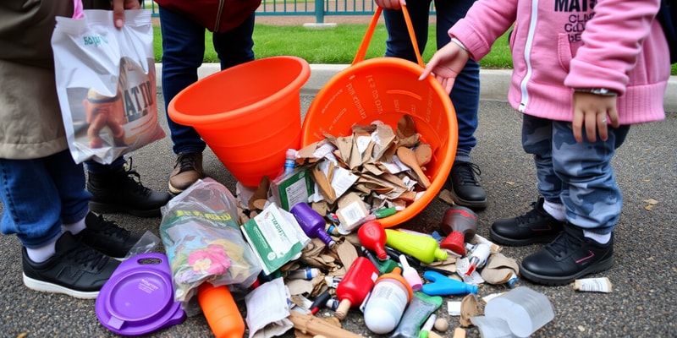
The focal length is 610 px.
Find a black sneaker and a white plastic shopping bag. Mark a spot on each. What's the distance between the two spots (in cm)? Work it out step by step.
Black sneaker: at (69, 269), depth ~ 127.8 cm
White plastic shopping bag: at (106, 84), depth ~ 117.9 cm
Difference across the image ~ 39.0 cm
Depth difference = 127.8 - 117.9 = 9.9 cm
Distance = sqrt(difference across the image**2 + depth difference**2) = sqrt(39.0**2 + 9.9**2) = 40.2 cm
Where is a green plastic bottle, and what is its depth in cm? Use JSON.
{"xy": [415, 245], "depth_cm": 132.5}
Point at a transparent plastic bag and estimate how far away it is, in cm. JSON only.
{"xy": [206, 242], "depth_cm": 122.6}
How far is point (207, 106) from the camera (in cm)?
160.7
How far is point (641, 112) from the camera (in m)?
1.16
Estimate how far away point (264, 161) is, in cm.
147.1
